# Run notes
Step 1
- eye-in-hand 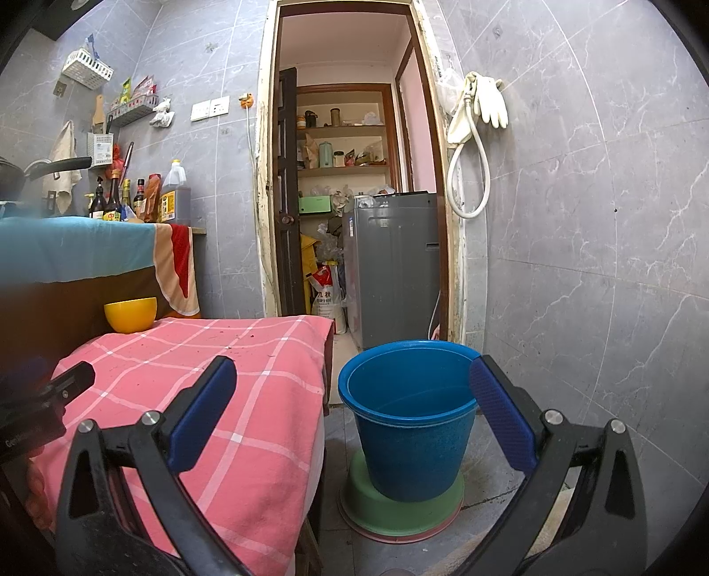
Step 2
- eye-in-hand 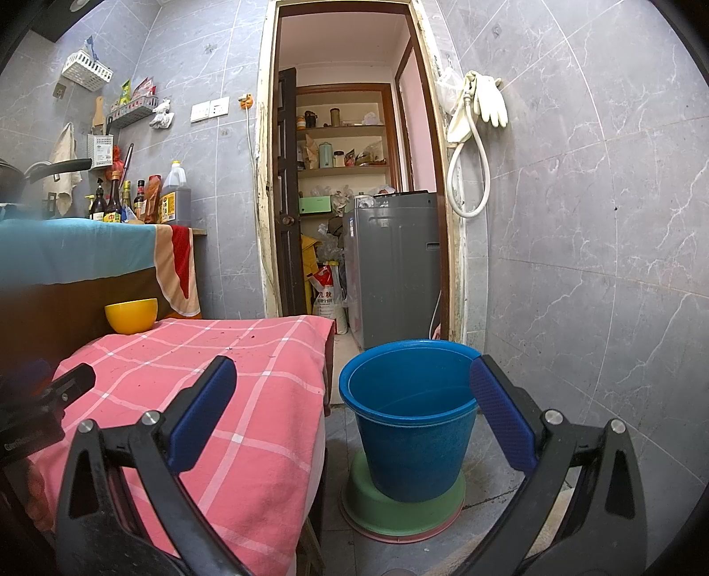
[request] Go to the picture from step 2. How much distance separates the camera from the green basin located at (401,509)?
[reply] Approximately 16 inches.
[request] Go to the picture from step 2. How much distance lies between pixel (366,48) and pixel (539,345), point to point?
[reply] About 96 inches apart.
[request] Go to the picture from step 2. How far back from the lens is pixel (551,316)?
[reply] 24 inches, roughly.
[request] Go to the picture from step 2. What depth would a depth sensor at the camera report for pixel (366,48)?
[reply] Approximately 66 inches.
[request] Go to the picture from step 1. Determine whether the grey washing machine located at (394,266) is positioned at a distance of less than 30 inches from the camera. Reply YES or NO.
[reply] NO
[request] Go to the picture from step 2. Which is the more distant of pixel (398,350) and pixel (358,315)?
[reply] Pixel (358,315) sits farther back.
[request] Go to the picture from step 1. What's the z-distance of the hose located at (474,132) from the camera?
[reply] Close to 29 inches.
